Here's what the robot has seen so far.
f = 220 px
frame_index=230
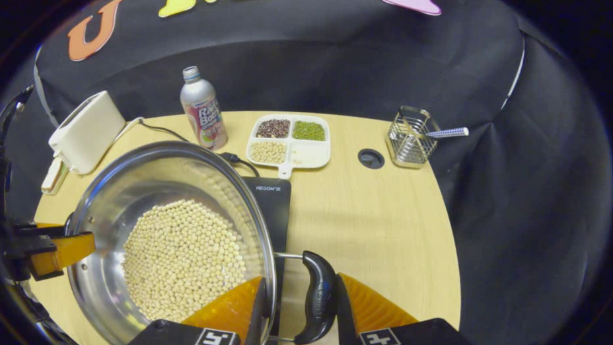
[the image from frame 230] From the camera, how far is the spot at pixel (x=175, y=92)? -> 50.8 cm
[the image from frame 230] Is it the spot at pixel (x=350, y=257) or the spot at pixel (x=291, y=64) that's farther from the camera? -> The spot at pixel (x=291, y=64)
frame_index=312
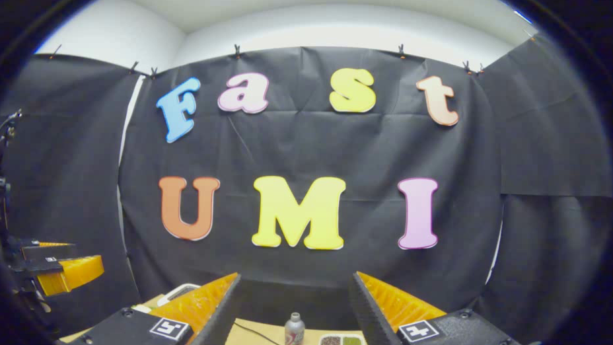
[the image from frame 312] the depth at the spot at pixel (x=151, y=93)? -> 99.6 cm
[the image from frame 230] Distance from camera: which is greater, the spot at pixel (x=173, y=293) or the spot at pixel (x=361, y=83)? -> The spot at pixel (x=361, y=83)
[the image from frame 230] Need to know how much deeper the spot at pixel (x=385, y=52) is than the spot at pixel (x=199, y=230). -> 23.5 cm
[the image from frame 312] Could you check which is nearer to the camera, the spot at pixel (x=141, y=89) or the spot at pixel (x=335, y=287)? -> The spot at pixel (x=335, y=287)
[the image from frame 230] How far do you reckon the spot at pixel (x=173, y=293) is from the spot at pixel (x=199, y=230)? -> 8.9 cm
